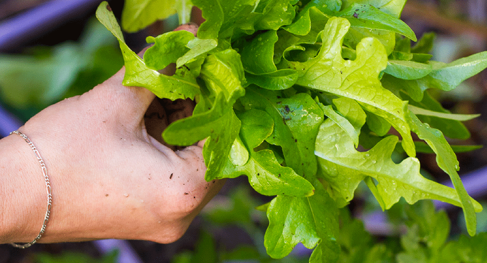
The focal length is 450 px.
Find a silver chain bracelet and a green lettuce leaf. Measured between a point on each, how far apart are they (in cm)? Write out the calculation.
Silver chain bracelet: pixel (47, 189), depth ≈ 25.2 cm
Green lettuce leaf: pixel (373, 166), depth ≈ 24.0 cm
Offset across the image ≈ 18.0 cm
Depth offset = 25.2 - 24.0 = 1.2 cm
Total distance = √(offset across the image² + depth offset²) = √(18.0² + 1.2²) = 18.0 cm
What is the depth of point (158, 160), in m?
0.263
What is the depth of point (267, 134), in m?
0.231
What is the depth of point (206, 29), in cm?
22.1
